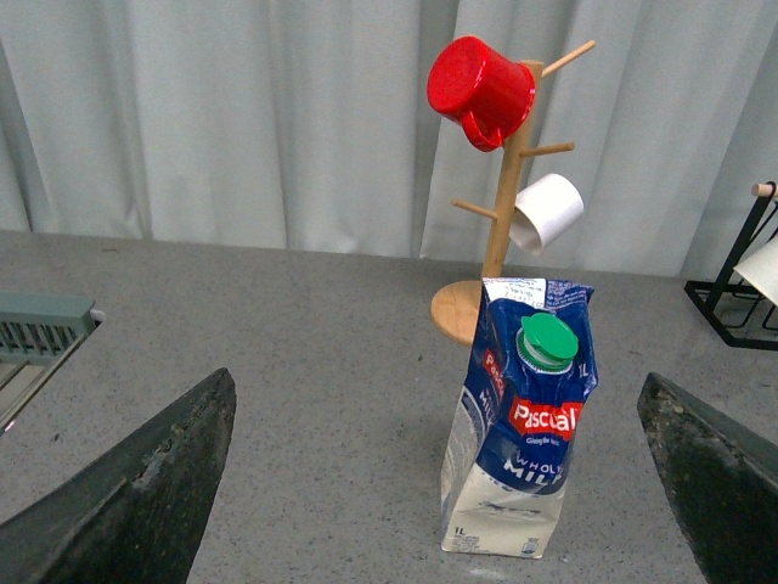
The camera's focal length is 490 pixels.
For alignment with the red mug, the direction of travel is right.
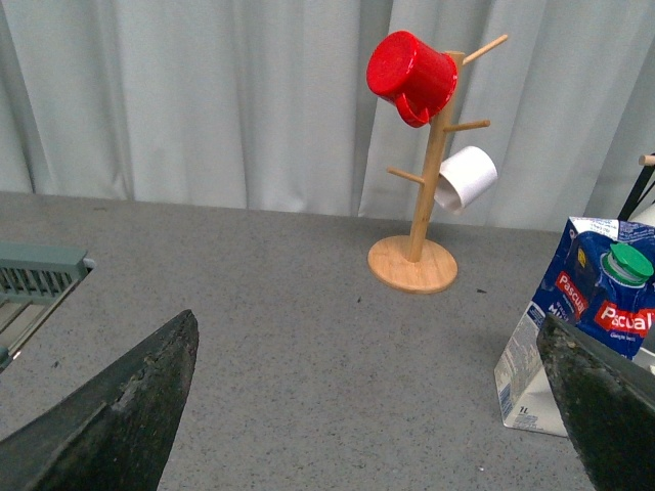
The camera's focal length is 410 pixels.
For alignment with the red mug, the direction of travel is right.
